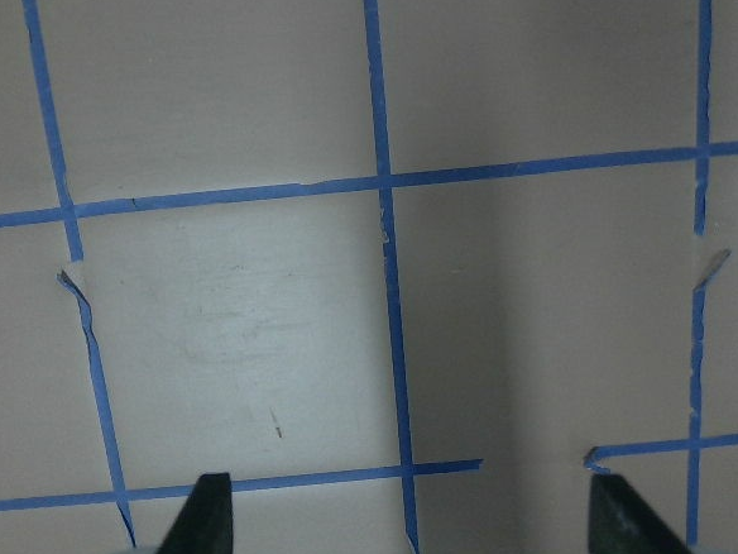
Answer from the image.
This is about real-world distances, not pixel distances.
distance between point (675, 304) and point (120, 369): 0.441 metres.
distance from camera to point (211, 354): 0.461 metres.
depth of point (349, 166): 0.433 metres.
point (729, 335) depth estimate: 0.469 metres.
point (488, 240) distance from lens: 0.448 metres.
